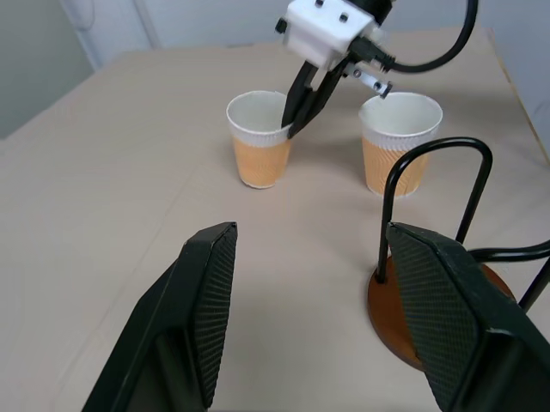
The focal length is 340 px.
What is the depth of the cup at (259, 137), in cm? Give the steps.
Physical size ~ 10.7 cm
Opposite edges: (254, 91), (266, 187)
Size in the image = sqrt((266 - 254)**2 + (187 - 91)**2) = 97 px
Distance from the camera = focal length * physical size / size in the image = 340 * 10.7 / 97 = 37.5 cm
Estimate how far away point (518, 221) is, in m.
0.306
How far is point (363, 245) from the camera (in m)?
0.316
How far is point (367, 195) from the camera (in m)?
0.358
